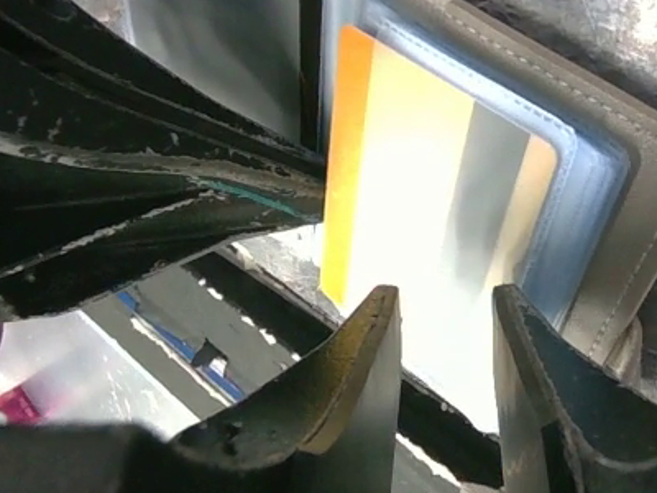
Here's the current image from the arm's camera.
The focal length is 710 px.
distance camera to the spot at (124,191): 0.16 m.
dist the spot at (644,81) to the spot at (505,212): 0.04 m.
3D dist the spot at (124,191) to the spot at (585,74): 0.10 m.
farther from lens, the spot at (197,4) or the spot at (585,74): The spot at (197,4).
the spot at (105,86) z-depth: 0.15 m.
